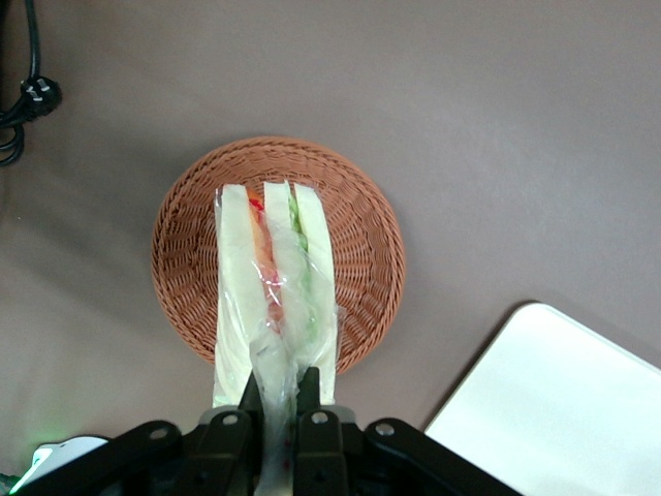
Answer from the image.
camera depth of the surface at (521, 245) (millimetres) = 487
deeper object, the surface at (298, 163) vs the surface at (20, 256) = surface at (20, 256)
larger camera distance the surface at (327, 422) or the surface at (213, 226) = surface at (213, 226)
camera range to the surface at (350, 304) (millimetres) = 502
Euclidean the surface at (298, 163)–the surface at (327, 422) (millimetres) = 368
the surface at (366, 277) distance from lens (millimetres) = 495
